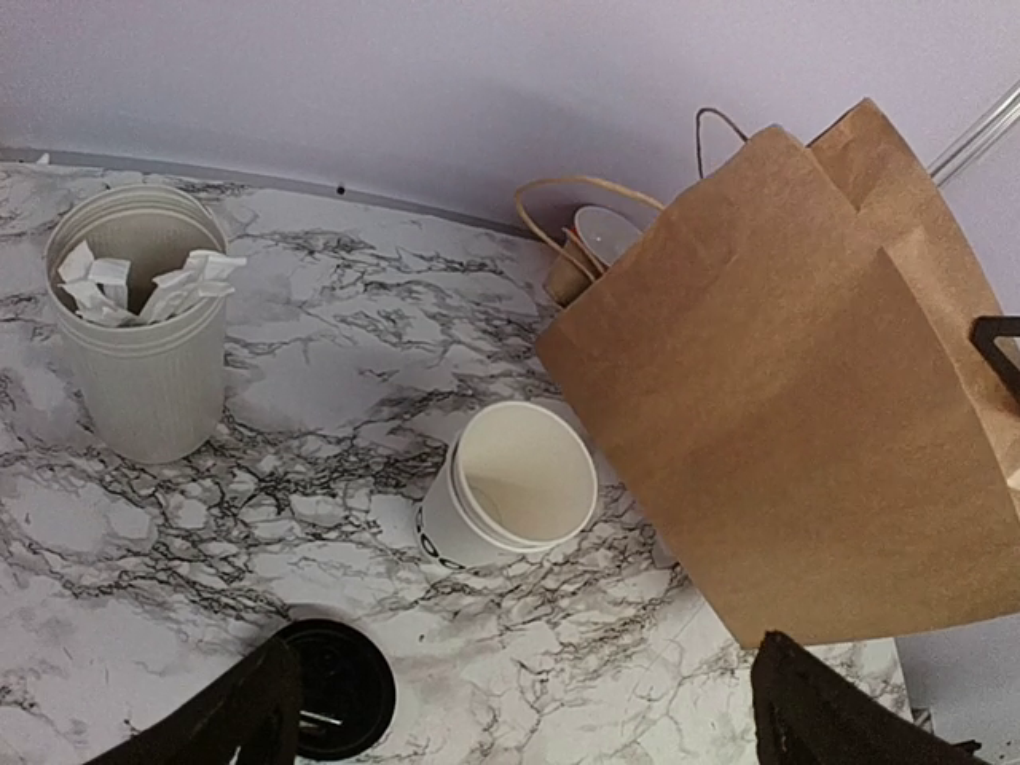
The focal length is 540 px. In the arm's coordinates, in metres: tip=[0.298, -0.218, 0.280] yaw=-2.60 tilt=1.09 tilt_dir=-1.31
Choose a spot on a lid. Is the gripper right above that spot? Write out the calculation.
Lid: pixel (348, 689)
Where the gripper would land: (328, 689)
Offset right in the image ≈ 0.013 m
Offset up in the image ≈ 0.002 m
Image right, in the arm's axes = (cos(yaw), sin(yaw)) = (cos(-2.60), sin(-2.60)) = (-0.857, -0.516)
Image up, in the arm's axes = (-sin(yaw), cos(yaw)) = (0.516, -0.857)
Move = offset right × image right + offset up × image up = 0.013 × (-0.857, -0.516) + 0.002 × (0.516, -0.857) = (-0.010, -0.008) m
New position = tip + move = (0.298, -0.218) + (-0.010, -0.008) = (0.288, -0.226) m
Distance to move = √((-0.010)² + (-0.008)²) = 0.013 m
Lined up (within 0.02 m)? 0.013 < 0.02, so yes
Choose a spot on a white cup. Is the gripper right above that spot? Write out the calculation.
White cup: pixel (515, 486)
Where the gripper would land: (328, 689)
Offset right in the image ≈ 0.106 m
Offset up in the image ≈ 0.145 m
Image right, in the arm's axes = (cos(yaw), sin(yaw)) = (cos(-2.60), sin(-2.60)) = (-0.857, -0.516)
Image up, in the arm's axes = (-sin(yaw), cos(yaw)) = (0.516, -0.857)
Move = offset right × image right + offset up × image up = 0.106 × (-0.857, -0.516) + 0.145 × (0.516, -0.857) = (-0.016, -0.179) m
New position = tip + move = (0.298, -0.218) + (-0.016, -0.179) = (0.282, -0.397) m
Distance to move = √((-0.016)² + (-0.179)²) = 0.180 m
Lined up (within 0.02 m)? 0.180 ≥ 0.02, so no
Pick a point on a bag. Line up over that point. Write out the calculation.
Bag: pixel (773, 370)
Where the gripper would land: (328, 689)
Offset right in the image ≈ 0.201 m
Offset up in the image ≈ 0.171 m
Image right, in the arm's axes = (cos(yaw), sin(yaw)) = (cos(-2.60), sin(-2.60)) = (-0.857, -0.516)
Image up, in the arm's axes = (-sin(yaw), cos(yaw)) = (0.516, -0.857)
Move = offset right × image right + offset up × image up = 0.201 × (-0.857, -0.516) + 0.171 × (0.516, -0.857) = (-0.084, -0.250) m
New position = tip + move = (0.298, -0.218) + (-0.084, -0.250) = (0.214, -0.468) m
Distance to move = √((-0.084)² + (-0.250)²) = 0.264 m
Already lined up (within 0.02 m)? 0.264 ≥ 0.02, so no
